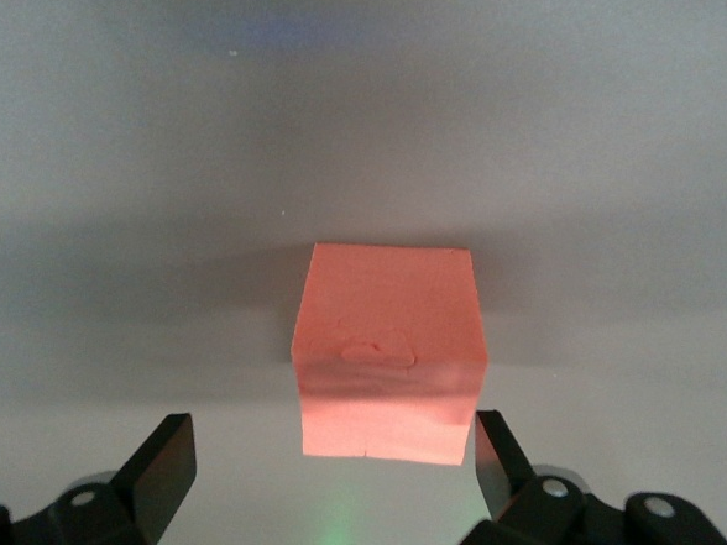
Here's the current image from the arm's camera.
What's the distance to the orange block at (388, 347) from the camera position? Reply in plain English. Answer: The camera sees the orange block at (388, 347) at a depth of 5.8 inches.
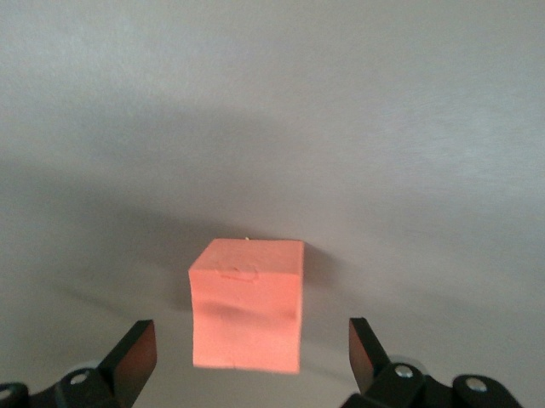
What's the distance to the orange block at (248, 306) from the camera position? Reply in plain English. Answer: The camera sees the orange block at (248, 306) at a depth of 7.0 inches.
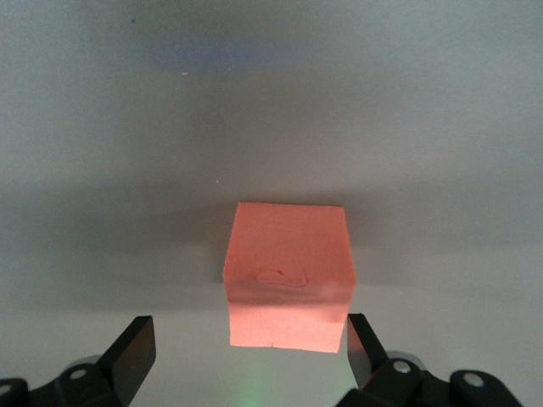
What's the distance to the orange block at (288, 275) from the camera position? Reply in plain English. Answer: The camera sees the orange block at (288, 275) at a depth of 5.8 inches.
